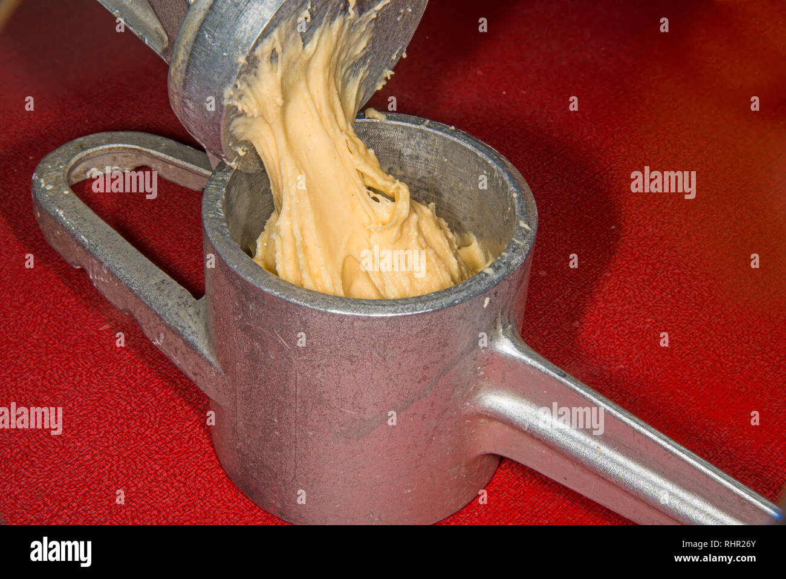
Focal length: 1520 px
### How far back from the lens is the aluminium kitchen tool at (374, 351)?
I'd say 37.1 cm.

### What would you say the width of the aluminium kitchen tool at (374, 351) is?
I'd estimate 10.7 cm.

